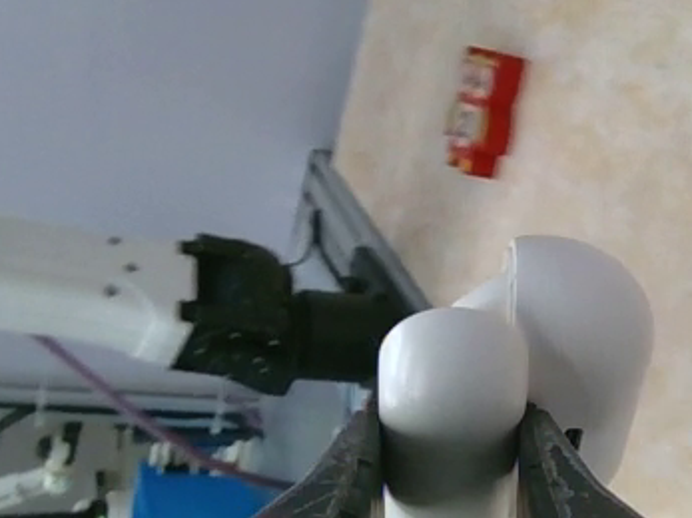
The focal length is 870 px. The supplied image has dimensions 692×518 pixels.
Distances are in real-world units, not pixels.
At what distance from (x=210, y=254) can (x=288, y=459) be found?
0.35 m

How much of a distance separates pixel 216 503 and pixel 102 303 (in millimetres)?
461

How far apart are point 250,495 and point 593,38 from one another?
67.9 centimetres

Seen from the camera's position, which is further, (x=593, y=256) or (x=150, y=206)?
(x=150, y=206)

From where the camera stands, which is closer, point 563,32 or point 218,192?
point 563,32

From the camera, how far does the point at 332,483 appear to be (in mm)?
106

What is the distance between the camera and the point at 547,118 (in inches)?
17.53

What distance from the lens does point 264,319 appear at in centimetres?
55.1

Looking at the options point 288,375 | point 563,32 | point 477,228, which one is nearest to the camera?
point 563,32

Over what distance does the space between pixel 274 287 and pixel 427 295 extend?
3.91 inches

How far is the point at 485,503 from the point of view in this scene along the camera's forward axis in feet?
0.44

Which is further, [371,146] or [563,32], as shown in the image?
[371,146]

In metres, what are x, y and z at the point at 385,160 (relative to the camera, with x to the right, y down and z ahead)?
(0.033, -0.076, 0.680)

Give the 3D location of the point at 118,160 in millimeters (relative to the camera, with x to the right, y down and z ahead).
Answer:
(-202, -89, 834)

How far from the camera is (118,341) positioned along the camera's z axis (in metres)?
0.53

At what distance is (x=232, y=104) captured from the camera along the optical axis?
0.84m

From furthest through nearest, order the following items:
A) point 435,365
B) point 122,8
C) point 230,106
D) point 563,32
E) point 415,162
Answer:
1. point 230,106
2. point 122,8
3. point 415,162
4. point 563,32
5. point 435,365

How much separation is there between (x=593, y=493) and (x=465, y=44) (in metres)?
0.49

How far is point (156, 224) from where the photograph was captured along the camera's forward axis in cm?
86.7

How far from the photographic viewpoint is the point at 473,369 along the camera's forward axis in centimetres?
12.5

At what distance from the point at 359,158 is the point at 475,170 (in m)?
0.26

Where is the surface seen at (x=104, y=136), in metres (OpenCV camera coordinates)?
(-0.211, -0.109, 0.823)

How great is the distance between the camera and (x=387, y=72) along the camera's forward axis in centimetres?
69.7
